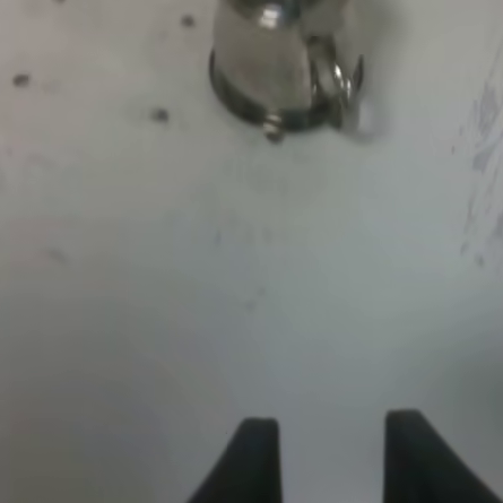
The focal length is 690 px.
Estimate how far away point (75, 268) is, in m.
0.38
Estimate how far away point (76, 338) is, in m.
0.36
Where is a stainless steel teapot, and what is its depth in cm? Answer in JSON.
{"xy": [285, 70], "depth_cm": 36.6}
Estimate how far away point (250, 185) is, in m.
0.40
